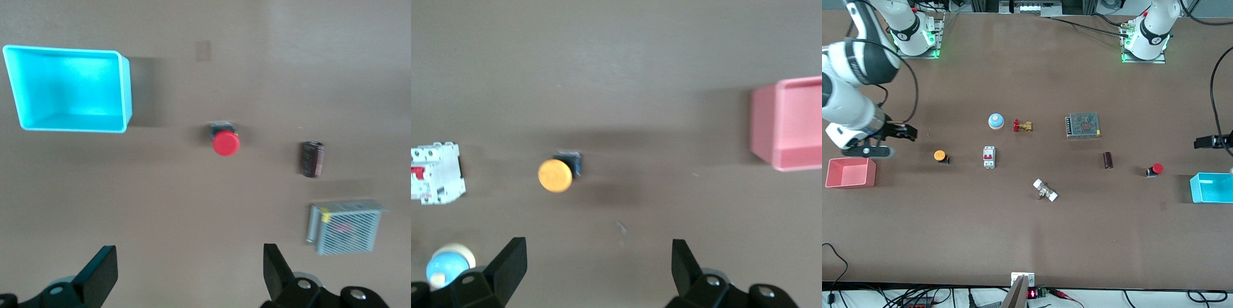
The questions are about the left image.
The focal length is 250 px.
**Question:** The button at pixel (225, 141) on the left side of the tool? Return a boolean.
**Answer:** False

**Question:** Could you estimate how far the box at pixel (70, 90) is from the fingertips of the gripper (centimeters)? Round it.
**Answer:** Approximately 35 centimeters

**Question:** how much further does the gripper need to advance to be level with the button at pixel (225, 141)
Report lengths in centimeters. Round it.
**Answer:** Approximately 20 centimeters

